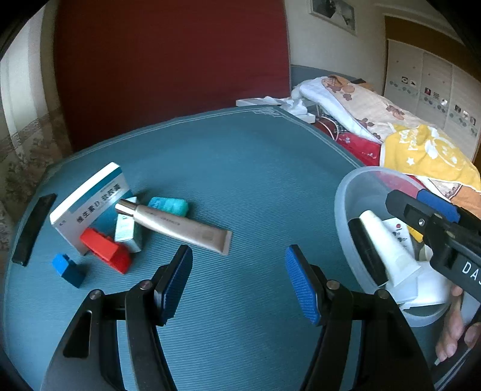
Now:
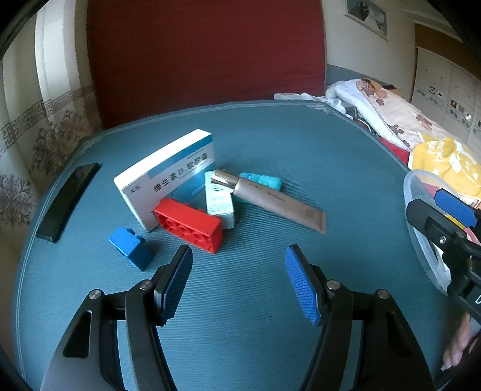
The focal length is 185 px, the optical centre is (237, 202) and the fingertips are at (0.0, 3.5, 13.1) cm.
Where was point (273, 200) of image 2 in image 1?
[167, 225]
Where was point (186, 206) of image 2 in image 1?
[98, 234]
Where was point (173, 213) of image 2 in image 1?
[89, 241]
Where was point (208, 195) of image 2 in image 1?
[118, 223]
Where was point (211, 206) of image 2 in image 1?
[118, 233]
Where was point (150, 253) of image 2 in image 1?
[81, 274]
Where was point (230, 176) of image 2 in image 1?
[130, 204]
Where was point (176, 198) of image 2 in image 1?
[96, 227]
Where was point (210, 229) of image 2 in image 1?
[110, 255]
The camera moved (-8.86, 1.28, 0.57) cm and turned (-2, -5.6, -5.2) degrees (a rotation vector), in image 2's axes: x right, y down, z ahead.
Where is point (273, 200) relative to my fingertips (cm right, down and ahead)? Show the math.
In image 1: (167, 225)
Lens distortion: small
Corrected for the turn = (167, 225) rotated by (2, 5.6, 5.2) degrees = (186, 212)
Shift in x = 186 - 273 = -87 px
Pixels from centre = 186 - 237 = -51 px
Depth = (focal length × move right - pixels from centre × move ahead) / shift = (185 × (-8.86) - (-51) × 0.57) / (-87) = (-1639.1 - (-29.07)) / (-87) = -1610.03 / (-87) = 18.5 cm
Right of the camera = (x - centre x) × depth / focal length = (273 - 237) × 18.5 / 185 = 3.6 cm
Down from the camera = (y - centre y) × depth / focal length = (200 - 202) × 18.5 / 185 = -0.2 cm
From the fingertips = (right, down, depth) - fingertips = (3.6, -0.2, 18.5) - (0.0, 3.5, 13.1) = (3.6, -3.7, 5.4) cm
Between the fingers? no
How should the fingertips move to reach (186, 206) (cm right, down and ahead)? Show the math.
In image 1: (98, 234)
Lens distortion: too large to triangulate
Depth ≈ 16.5 cm
Right of the camera ≈ -4.7 cm
Down from the camera ≈ 0.4 cm
From the fingertips = (right, down, depth) - fingertips = (-4.7, 0.4, 16.5) - (0.0, 3.5, 13.1) = (-4.7, -3.1, 3.4) cm
Between the fingers? no
